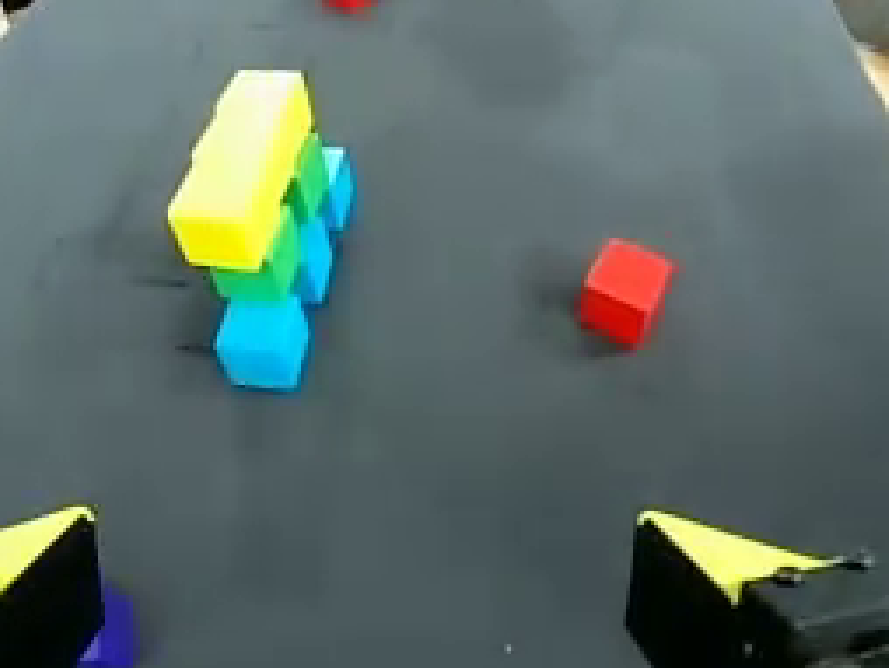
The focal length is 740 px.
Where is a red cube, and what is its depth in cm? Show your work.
Location: (628, 281)
Edge pixels: (601, 334), (643, 250)
Size in the image = sqrt((643 - 601)^2 + (334 - 250)^2) = 94 px
Physical size ≈ 4.1 cm
Depth = focal length * physical size / size in the image = 740 * 4.1 / 94 = 32.3 cm
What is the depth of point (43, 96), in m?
0.501
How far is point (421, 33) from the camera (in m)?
0.485
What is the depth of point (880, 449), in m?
0.256
